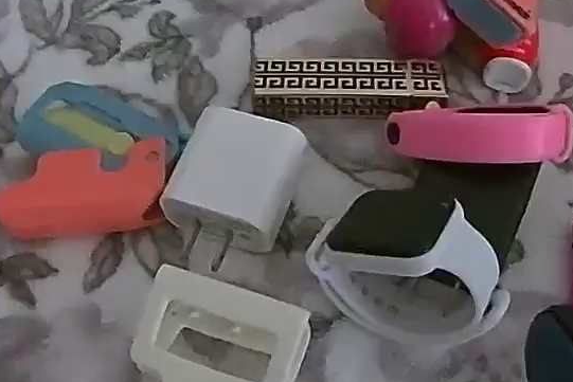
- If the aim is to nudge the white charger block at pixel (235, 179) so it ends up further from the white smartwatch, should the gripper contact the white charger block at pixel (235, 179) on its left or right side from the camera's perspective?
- right
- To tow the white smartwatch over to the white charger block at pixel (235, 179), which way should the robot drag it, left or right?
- left
